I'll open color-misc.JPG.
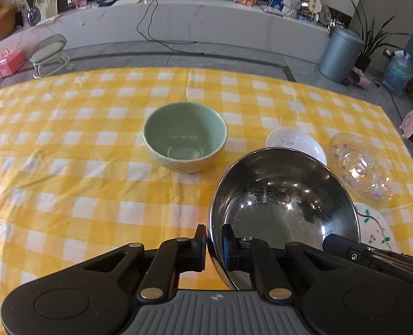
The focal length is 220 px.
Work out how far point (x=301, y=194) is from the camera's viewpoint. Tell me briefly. That's 18.2 cm.
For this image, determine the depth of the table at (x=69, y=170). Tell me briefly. 26.0 cm, roughly.
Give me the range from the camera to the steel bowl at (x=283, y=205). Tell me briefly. Somewhere near 18.2 cm.
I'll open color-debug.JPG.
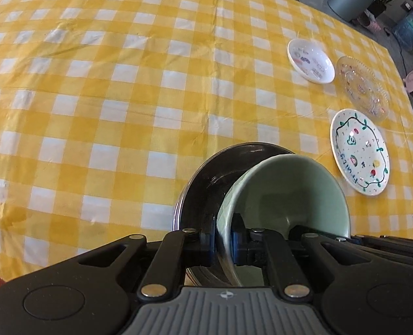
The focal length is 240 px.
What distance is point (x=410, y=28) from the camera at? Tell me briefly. The depth is 133.2 cm.
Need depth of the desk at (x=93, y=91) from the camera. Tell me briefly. 25.7 cm or so.
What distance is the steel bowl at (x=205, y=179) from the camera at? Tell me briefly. Roughly 16.1 cm.
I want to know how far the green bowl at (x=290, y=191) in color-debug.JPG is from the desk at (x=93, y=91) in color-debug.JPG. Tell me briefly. Around 23.9 cm, point to point.
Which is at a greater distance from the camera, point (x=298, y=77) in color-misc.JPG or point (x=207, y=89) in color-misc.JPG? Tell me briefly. My answer is point (x=298, y=77) in color-misc.JPG.
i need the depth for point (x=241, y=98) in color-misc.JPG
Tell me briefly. Maybe 37.2 cm.
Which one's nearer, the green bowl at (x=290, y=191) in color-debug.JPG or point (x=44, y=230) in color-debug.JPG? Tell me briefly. Should be the green bowl at (x=290, y=191) in color-debug.JPG.
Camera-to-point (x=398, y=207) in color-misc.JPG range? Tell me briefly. It's about 27.2 cm away.
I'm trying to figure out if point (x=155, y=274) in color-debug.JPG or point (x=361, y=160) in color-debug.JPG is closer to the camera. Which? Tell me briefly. Looks like point (x=155, y=274) in color-debug.JPG.
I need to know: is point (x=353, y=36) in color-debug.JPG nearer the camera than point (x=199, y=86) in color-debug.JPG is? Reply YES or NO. NO
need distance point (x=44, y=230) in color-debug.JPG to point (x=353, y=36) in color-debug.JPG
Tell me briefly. They're about 70.3 cm apart.
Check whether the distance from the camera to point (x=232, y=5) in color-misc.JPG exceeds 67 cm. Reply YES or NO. YES
